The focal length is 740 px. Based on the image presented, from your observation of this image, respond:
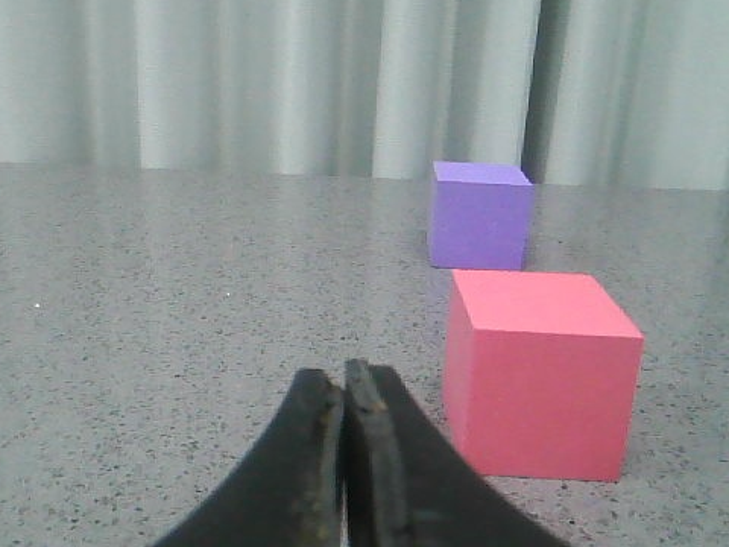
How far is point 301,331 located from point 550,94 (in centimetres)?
45.1

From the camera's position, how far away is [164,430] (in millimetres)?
304

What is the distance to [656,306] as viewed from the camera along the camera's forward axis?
0.460 meters

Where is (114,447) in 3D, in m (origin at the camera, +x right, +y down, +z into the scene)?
(-0.098, 0.068, 0.292)

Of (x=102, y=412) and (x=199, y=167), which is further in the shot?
(x=199, y=167)

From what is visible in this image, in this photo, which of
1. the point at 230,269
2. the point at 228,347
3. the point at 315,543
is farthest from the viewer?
the point at 230,269

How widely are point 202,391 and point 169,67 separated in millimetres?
456

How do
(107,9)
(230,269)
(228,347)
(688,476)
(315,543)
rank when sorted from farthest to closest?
(107,9)
(230,269)
(228,347)
(688,476)
(315,543)

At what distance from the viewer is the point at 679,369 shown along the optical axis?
38.2 cm

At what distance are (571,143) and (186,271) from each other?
432mm

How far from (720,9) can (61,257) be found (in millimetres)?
619

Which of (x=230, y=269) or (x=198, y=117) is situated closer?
(x=230, y=269)

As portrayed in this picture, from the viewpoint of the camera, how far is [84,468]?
279 mm

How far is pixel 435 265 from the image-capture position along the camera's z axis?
1.648ft

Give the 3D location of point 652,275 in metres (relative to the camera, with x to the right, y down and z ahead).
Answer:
(0.193, 0.001, 0.509)

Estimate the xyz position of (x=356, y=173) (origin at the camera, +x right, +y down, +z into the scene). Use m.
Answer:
(-0.009, -0.103, 0.765)

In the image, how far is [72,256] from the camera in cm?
48.7

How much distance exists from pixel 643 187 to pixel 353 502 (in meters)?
0.713

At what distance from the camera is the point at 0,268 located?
461mm

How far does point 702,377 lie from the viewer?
376mm

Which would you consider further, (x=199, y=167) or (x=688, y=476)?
(x=199, y=167)

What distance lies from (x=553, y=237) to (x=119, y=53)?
443 mm

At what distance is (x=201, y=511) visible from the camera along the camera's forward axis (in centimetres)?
7.7
